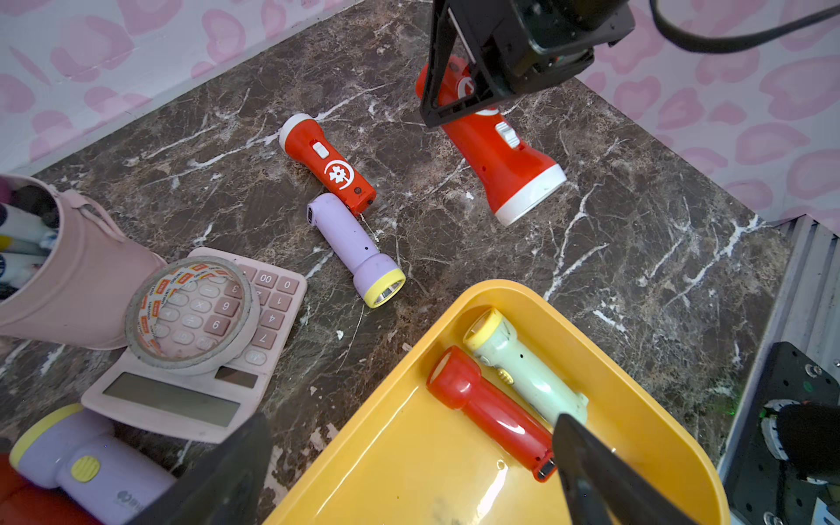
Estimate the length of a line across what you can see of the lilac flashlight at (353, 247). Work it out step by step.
Actual size ≈ 12.0 cm
Opposite edges: (316, 197), (391, 297)
Apparent size = √((391 − 316)² + (297 − 197)²) = 125 px
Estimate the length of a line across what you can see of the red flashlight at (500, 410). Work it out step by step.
Actual size ≈ 3.4 cm
Opposite edges: (483, 430), (511, 399)
Apparent size = √((511 − 483)² + (430 − 399)²) = 42 px
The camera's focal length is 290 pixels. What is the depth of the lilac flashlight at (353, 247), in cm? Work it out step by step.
Distance = focal length × actual size / apparent size = 290 × 12.0 / 125 = 27.8 cm
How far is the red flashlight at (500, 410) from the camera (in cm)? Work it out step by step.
Distance = focal length × actual size / apparent size = 290 × 3.4 / 42 = 23.5 cm
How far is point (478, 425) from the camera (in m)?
0.26
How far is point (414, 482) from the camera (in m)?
0.25
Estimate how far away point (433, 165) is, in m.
0.37
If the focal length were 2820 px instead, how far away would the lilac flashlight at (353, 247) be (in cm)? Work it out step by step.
Distance = focal length × actual size / apparent size = 2820 × 12.0 / 125 = 270.7 cm
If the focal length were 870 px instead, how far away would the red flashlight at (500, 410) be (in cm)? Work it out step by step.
Distance = focal length × actual size / apparent size = 870 × 3.4 / 42 = 70.4 cm
